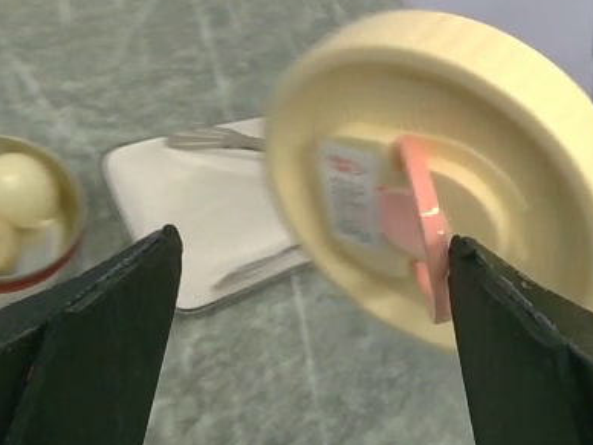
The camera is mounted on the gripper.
<question>Between pixel <408, 436> and pixel <433, 144>, which is at greater depth? Reply in plain English.</question>
<answer>Pixel <408, 436> is further.</answer>
<question>Work out how far pixel <408, 436> is from pixel <590, 298>. Reply in plain English.</question>
<answer>Estimated: 43.4 cm.</answer>
<question>Estimate the camera's range to pixel <382, 165>. Reply in plain English.</question>
<answer>The depth is 16.9 cm.</answer>
